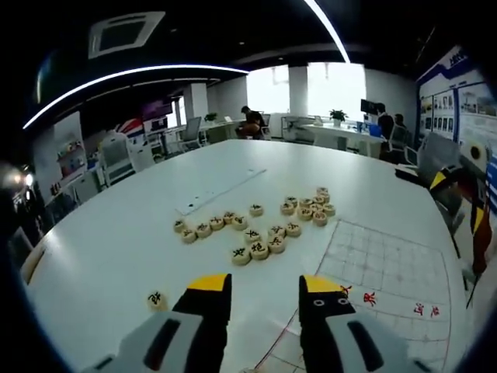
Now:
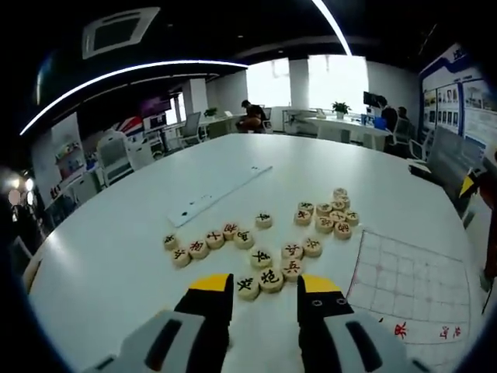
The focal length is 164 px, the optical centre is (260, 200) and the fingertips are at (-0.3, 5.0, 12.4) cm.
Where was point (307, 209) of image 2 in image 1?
[292, 202]
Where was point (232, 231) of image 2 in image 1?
[231, 216]
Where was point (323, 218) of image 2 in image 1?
[304, 209]
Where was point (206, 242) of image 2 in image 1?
[209, 225]
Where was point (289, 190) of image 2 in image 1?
[280, 189]
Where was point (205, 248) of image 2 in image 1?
[208, 229]
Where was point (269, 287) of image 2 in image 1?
[257, 254]
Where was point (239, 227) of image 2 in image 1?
[236, 214]
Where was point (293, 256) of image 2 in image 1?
[277, 233]
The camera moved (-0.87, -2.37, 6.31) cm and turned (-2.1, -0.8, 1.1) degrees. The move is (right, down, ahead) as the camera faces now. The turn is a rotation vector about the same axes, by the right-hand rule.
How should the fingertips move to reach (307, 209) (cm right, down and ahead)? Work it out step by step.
Same point in image 1: (292, 202)
Lens distortion: small
Without the rotation = (292, 202) rotated by (2.1, 0.8, -1.1) degrees = (294, 195)
Shift in y = 195 − 209 = -14 px
Pixels from centre = 195 − 200 = -5 px
Depth = (focal length × move down − pixels from centre × move ahead) / shift = (164 × (-2.37) − (-5) × 6.31) / (-14) = (-388.68 − (-31.55)) / (-14) = -357.13 / (-14) = 25.5 cm
Right of the camera ≈ 7.6 cm
Down from the camera ≈ 1.4 cm
From the fingertips = (right, down, depth) − fingertips = (7.6, 1.4, 25.5) − (-0.3, 5.0, 12.4) = (7.9, -3.6, 13.1) cm
Between the fingers? no
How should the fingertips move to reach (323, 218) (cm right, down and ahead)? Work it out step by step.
Same point in image 1: (304, 209)
Lens distortion: too large to triangulate
Depth by eye ≈ 23.1 cm
Right of the camera ≈ 9.4 cm
Down from the camera ≈ 2.6 cm
From the fingertips = (right, down, depth) − fingertips = (9.4, 2.6, 23.1) − (-0.3, 5.0, 12.4) = (9.7, -2.4, 10.7) cm
Between the fingers? no
